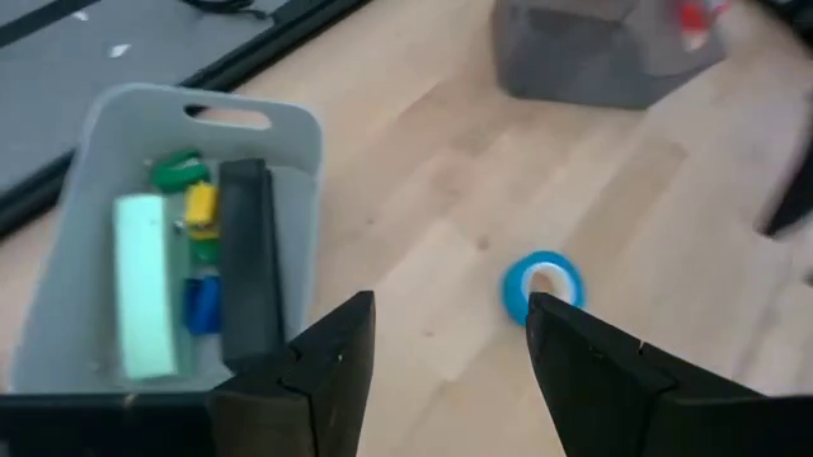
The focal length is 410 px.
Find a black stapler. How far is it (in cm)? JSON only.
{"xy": [249, 274], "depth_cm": 25.1}
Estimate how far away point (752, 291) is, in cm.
39.0
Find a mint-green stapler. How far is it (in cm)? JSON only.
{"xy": [141, 286], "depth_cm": 24.5}
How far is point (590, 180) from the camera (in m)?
0.397
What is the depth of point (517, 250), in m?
0.358
